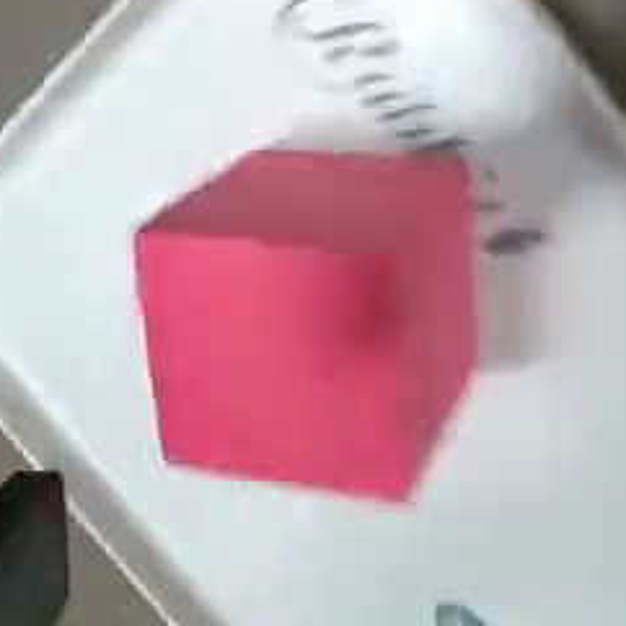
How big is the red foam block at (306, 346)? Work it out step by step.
True size ≈ 8.0 cm
Opposite edges: (306, 153), (306, 485)
Size in the image = 485 − 153 = 332 px
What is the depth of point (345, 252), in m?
0.201
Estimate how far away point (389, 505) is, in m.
0.289
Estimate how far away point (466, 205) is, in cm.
24.7
